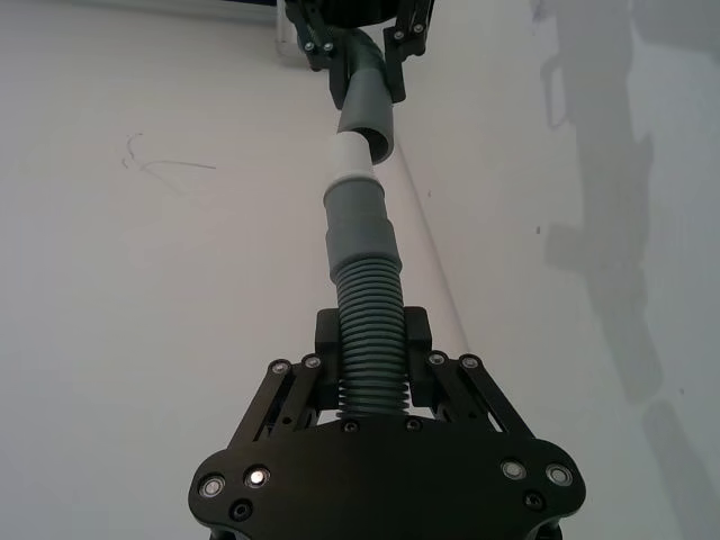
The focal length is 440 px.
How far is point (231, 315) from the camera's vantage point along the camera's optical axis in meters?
0.499

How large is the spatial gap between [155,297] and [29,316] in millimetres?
117

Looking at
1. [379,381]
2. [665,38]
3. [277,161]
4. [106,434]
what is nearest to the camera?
[379,381]

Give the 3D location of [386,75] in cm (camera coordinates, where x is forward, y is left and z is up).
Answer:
(21.8, -1.4, 9.7)

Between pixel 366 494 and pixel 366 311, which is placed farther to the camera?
pixel 366 311

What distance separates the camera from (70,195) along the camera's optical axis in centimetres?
51.4

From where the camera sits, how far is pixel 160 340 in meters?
0.461

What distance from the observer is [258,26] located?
0.764 m

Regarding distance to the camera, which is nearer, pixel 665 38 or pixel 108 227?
pixel 665 38

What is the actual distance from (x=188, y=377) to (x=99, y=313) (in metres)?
0.116

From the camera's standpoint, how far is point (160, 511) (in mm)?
384

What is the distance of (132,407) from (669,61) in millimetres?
493

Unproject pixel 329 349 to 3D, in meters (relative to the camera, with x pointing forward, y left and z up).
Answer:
(0.148, 0.010, -0.026)

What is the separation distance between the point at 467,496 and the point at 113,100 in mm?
679

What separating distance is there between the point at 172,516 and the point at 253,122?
512mm

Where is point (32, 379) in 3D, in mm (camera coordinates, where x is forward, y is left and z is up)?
(411, 306, -101)

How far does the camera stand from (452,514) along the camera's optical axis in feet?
0.279

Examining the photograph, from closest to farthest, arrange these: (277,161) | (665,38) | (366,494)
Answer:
(366,494), (665,38), (277,161)

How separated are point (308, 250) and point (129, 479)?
31.3cm

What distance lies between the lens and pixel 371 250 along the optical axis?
162 millimetres

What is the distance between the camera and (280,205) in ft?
1.954

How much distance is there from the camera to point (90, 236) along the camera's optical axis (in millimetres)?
496

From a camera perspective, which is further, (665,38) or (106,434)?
(106,434)
